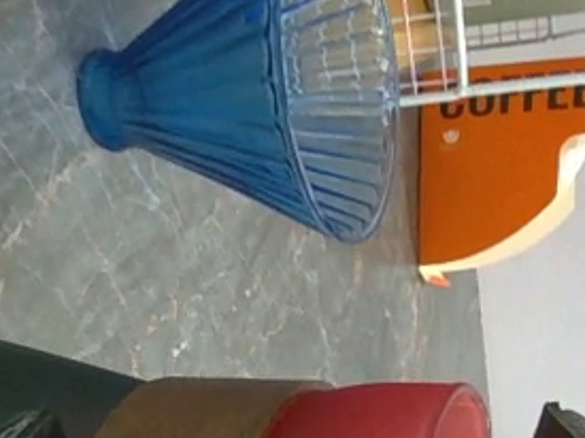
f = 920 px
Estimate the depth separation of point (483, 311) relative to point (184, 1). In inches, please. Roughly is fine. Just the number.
22

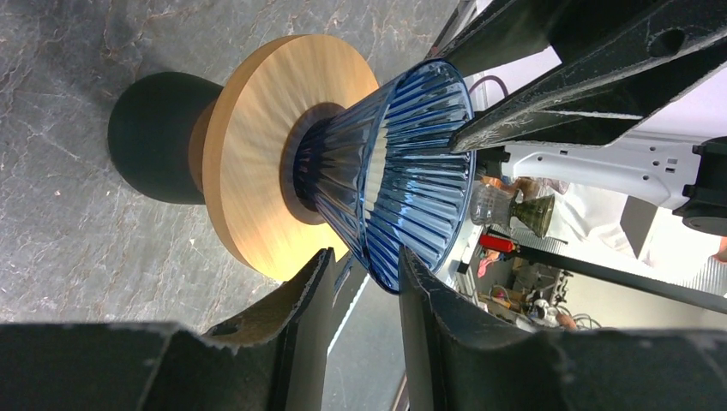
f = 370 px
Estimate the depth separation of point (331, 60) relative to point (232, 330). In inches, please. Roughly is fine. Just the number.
4

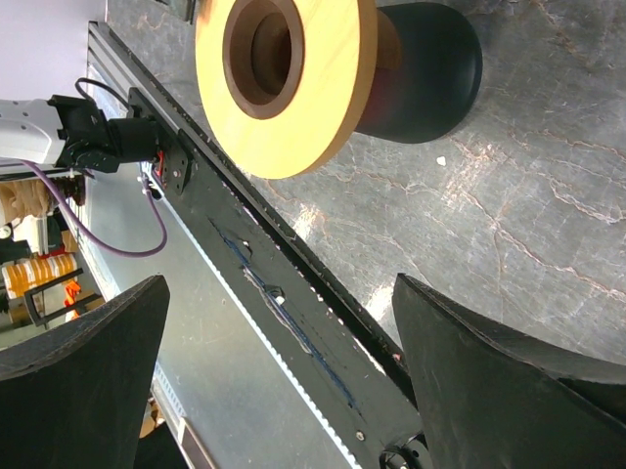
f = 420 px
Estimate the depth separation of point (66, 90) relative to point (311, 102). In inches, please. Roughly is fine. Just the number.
24

